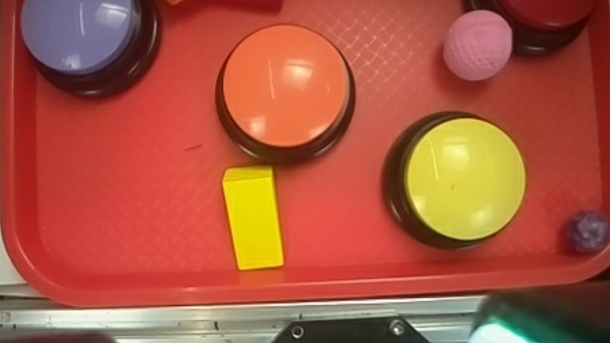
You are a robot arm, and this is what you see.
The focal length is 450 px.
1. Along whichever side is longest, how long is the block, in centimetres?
About 6.3 cm
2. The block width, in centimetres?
About 3.0 cm
